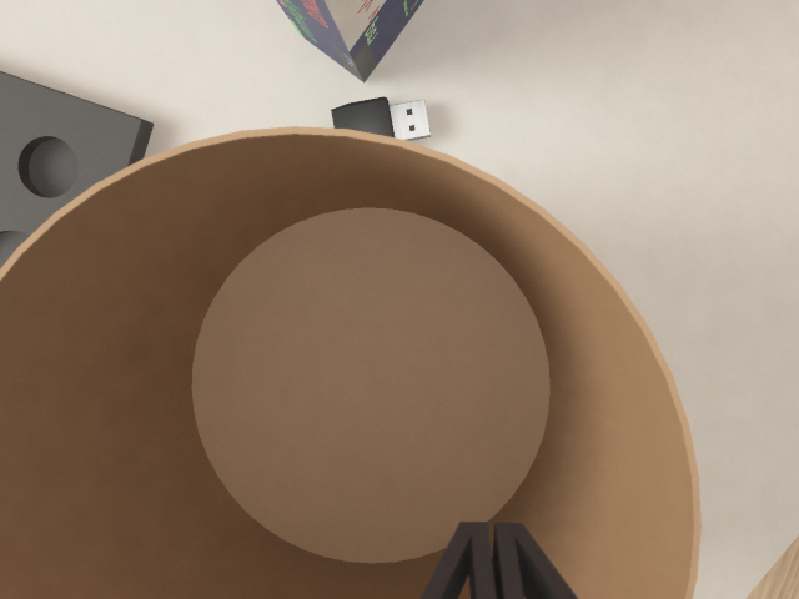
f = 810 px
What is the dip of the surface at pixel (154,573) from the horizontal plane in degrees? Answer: ~87°
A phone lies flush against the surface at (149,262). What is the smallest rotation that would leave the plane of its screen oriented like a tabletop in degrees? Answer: ~87°
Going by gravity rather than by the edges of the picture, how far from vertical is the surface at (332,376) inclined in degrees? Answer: ~90°
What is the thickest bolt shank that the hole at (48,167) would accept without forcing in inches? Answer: ~0.8 inches
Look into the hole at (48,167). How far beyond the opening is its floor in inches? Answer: ~0.3 inches
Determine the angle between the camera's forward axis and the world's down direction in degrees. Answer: ~5°
